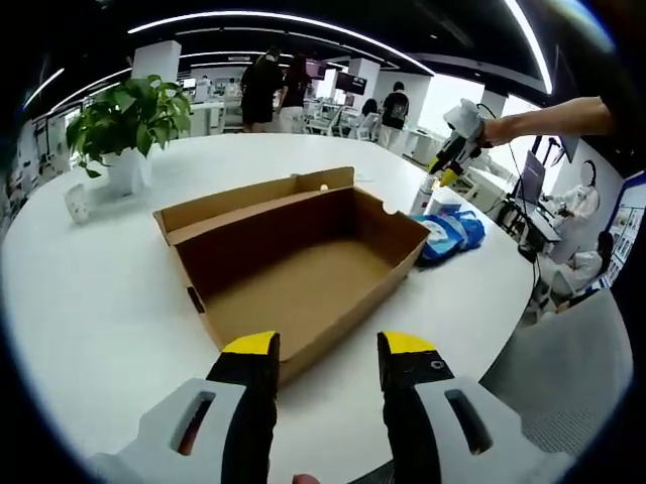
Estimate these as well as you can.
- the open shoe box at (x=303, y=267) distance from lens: 30.6 centimetres
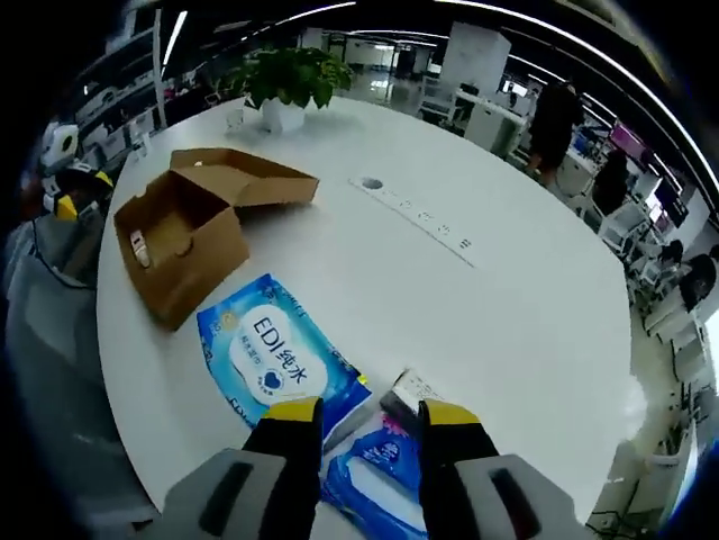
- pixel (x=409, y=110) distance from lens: 309.9 centimetres
